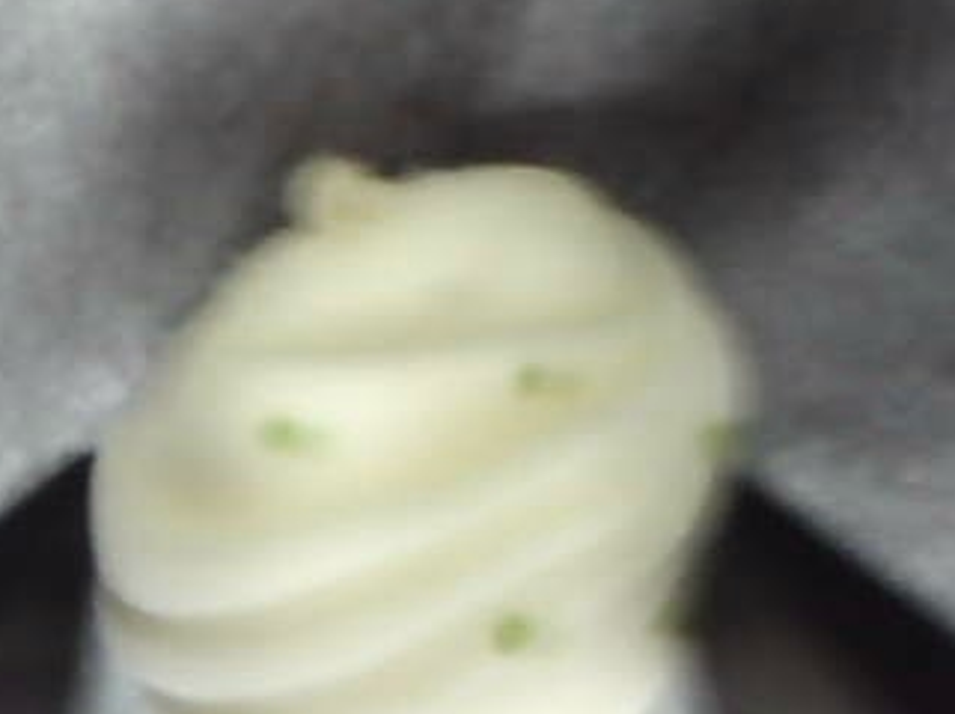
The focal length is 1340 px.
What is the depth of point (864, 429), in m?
0.13
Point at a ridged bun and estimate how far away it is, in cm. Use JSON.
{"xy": [420, 501], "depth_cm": 9.2}
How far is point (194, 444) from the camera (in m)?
0.10
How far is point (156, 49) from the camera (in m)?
0.12
